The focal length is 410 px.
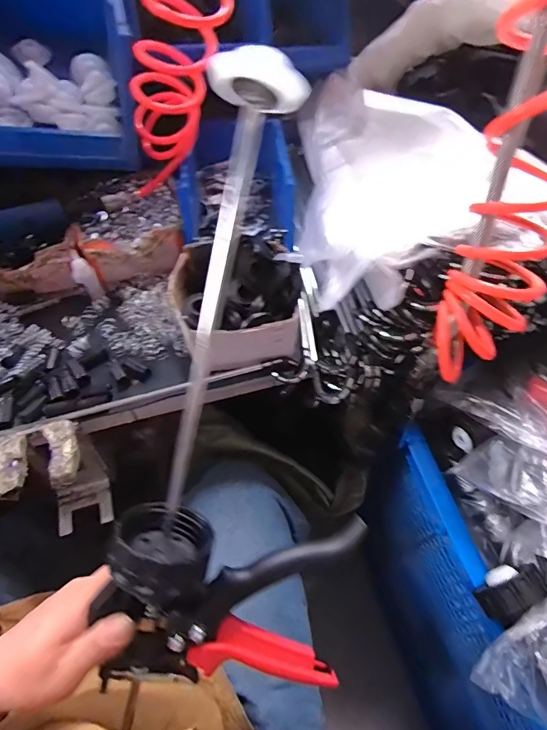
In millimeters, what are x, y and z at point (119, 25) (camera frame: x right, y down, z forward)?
(-183, -403, 494)

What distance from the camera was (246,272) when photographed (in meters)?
0.498

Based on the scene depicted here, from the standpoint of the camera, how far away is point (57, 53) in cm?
65.7

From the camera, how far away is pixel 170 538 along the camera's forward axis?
30.0 cm

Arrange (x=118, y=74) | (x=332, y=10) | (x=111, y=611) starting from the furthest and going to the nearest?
(x=332, y=10), (x=118, y=74), (x=111, y=611)

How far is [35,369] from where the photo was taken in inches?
19.22

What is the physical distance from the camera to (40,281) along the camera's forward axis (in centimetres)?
53.7

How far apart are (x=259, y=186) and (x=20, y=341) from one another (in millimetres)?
423

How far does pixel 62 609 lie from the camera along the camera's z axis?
290 millimetres

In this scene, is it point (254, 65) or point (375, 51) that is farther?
point (375, 51)

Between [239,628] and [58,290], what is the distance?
467 millimetres

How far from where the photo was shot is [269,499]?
53.6 centimetres

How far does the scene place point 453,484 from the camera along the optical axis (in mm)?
544

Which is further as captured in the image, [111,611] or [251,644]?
[251,644]

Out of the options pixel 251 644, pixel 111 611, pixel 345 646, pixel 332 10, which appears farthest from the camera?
pixel 345 646

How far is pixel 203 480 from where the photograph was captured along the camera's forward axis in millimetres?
577

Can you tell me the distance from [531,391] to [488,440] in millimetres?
77

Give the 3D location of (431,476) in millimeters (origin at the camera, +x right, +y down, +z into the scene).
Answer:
(208, 146, 543)

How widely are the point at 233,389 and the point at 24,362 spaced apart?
248mm

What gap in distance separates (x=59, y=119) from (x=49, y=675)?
2.001 ft

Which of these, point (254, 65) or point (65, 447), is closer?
point (254, 65)

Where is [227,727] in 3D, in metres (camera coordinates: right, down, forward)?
(-0.044, 0.352, 0.402)

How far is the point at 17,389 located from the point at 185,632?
32.6 centimetres
